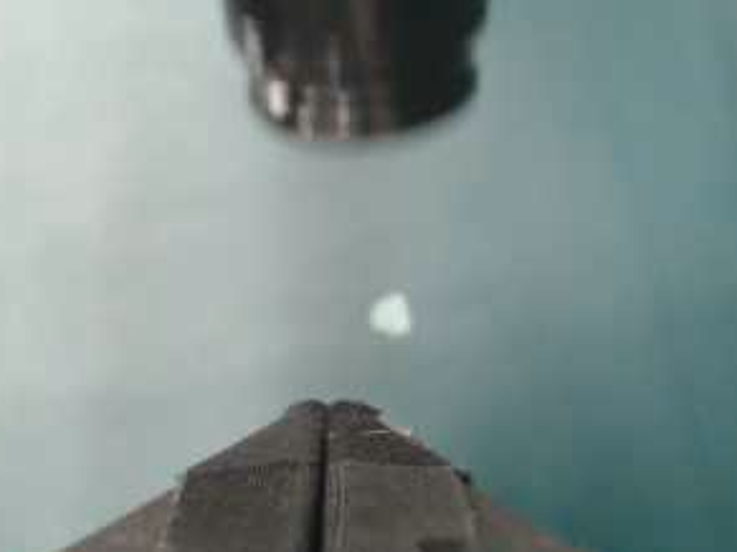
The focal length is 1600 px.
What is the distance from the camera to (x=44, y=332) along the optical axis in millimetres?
518

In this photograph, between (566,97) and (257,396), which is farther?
(566,97)

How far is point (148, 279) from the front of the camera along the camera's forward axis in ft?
1.745

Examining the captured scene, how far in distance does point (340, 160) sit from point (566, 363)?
0.132 m

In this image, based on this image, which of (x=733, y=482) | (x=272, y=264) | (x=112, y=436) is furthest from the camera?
(x=272, y=264)

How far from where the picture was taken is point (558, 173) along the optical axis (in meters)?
0.545

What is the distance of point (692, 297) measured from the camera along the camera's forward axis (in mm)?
490

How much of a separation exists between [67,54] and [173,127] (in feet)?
0.246

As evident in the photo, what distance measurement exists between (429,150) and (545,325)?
3.93 inches

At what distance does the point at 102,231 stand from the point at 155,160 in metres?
0.040

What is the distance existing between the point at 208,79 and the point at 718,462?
26.8cm

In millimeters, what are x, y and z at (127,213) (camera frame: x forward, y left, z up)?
(559, 83, 21)

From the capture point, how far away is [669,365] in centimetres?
46.9

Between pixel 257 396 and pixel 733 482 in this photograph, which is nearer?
pixel 733 482

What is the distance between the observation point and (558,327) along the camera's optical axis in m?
0.488

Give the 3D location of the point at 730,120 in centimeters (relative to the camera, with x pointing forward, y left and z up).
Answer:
(55.5, -12.5, 5.4)

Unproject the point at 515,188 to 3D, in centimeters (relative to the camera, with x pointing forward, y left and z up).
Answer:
(54.2, -4.9, 2.9)

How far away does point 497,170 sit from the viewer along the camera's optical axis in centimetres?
55.1

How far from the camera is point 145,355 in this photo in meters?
0.504

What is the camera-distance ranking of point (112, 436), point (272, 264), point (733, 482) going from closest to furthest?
point (733, 482)
point (112, 436)
point (272, 264)

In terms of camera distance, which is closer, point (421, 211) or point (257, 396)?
point (257, 396)

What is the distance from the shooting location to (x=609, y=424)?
17.91 inches

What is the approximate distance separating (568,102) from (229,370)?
167mm
